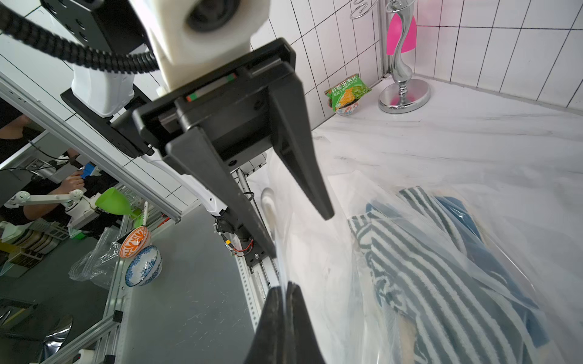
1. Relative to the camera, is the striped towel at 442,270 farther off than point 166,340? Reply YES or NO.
NO.
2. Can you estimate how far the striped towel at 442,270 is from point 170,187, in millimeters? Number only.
768
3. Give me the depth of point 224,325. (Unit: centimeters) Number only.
47.1
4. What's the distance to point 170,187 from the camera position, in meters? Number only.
0.721
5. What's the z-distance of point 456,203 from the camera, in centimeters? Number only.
42.6
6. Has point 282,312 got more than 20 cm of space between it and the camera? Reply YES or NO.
NO.
